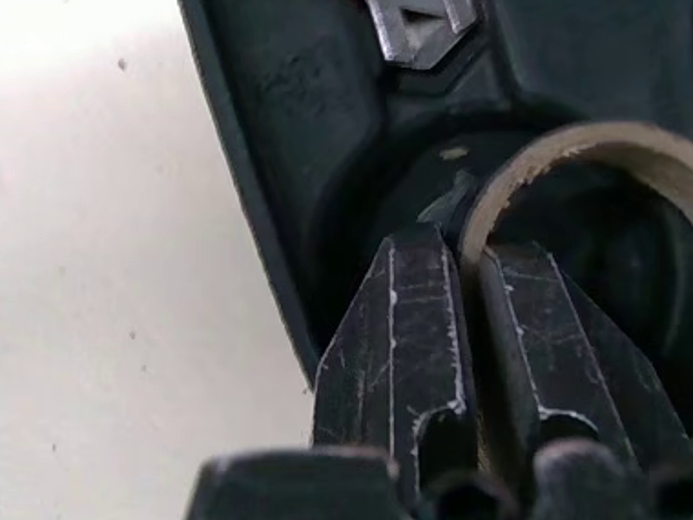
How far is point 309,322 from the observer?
116mm

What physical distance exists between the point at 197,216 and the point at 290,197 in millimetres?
29

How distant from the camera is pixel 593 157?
0.379 ft

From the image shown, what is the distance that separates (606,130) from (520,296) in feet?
0.126

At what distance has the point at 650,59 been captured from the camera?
0.358 ft

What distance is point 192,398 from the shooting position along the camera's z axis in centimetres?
13.8

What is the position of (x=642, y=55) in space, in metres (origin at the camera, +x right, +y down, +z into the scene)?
(0.047, -0.032, 0.109)

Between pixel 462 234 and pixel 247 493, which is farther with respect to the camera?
pixel 462 234

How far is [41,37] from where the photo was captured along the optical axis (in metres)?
0.146

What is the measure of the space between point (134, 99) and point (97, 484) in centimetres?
7.4

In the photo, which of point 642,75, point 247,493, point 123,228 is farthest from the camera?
point 123,228

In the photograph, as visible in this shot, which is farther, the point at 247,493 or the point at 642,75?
the point at 642,75

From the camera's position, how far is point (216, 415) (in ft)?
0.451

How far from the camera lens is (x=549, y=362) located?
69mm

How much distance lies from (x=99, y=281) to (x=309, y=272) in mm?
48

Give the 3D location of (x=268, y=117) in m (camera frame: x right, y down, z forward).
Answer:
(-0.012, -0.023, 0.118)

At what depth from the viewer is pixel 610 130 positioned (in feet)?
0.359

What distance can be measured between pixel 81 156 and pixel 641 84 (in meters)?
0.104

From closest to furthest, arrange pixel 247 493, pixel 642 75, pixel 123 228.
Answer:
pixel 247 493 < pixel 642 75 < pixel 123 228

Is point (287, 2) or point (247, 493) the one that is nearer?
point (247, 493)

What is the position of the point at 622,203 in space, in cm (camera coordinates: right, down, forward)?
(4.7, -1.0, 11.8)

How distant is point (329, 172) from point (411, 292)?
0.033 m

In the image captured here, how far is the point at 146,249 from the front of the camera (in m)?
0.141
